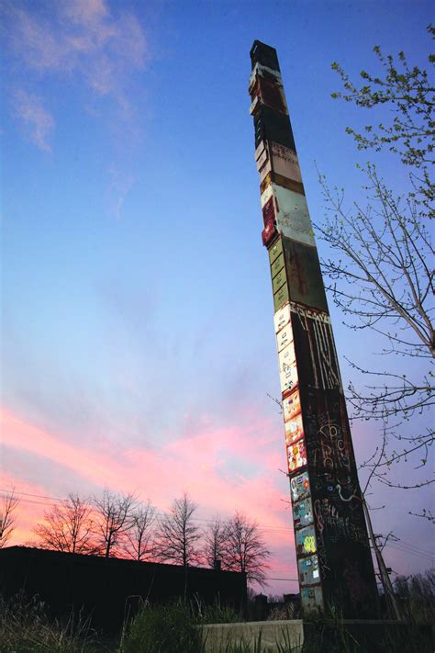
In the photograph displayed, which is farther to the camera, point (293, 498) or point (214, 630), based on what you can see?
point (293, 498)

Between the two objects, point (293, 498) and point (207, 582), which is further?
point (207, 582)

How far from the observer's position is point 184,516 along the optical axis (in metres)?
44.9

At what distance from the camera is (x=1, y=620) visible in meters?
8.27

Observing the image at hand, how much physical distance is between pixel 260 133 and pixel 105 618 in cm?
2061

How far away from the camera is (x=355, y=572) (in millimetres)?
5547

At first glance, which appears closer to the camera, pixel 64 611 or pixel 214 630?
pixel 214 630

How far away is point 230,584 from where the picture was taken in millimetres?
24281

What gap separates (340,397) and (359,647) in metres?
3.23

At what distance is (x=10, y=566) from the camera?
61.5 feet

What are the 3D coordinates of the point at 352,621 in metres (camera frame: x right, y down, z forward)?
(1.36, 2.95, 4.48)

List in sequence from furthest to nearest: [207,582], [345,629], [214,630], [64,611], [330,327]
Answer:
1. [207,582]
2. [64,611]
3. [330,327]
4. [214,630]
5. [345,629]

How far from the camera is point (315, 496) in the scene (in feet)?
19.0

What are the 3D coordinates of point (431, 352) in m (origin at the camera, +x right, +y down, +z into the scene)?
(2.55, 0.31, 5.32)

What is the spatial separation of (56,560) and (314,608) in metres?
17.8

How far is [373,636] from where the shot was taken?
4395 millimetres

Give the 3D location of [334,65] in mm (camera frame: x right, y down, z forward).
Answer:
(1782, -3969, 6812)

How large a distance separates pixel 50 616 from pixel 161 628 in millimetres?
16690

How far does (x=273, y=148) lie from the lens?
9227 mm

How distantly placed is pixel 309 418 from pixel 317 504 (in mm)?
1132

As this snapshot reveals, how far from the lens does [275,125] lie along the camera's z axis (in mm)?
9828

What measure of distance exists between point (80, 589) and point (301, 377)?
60.8 ft

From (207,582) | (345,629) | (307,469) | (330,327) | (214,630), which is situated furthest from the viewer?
(207,582)
